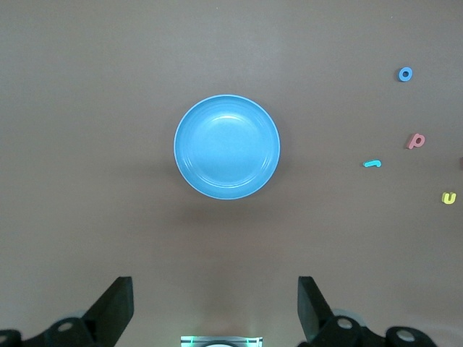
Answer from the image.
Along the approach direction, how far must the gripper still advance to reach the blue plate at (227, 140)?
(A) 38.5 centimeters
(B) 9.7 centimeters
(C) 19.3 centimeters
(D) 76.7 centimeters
A

